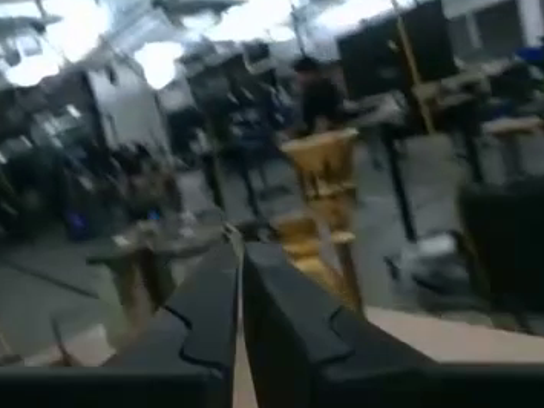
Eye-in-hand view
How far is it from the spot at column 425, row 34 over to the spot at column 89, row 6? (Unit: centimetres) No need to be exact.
They're about 409 cm apart.
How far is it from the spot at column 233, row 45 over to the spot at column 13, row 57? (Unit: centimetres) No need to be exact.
They're about 256 cm apart.
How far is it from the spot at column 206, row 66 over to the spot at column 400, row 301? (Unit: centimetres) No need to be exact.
They're about 353 cm apart.
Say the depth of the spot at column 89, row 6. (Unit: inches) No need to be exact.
It's roughly 203 in from the lens.
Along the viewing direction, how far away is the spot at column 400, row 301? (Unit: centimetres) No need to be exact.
That's 288 cm.
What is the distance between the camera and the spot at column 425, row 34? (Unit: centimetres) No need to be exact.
The spot at column 425, row 34 sits about 246 cm away.
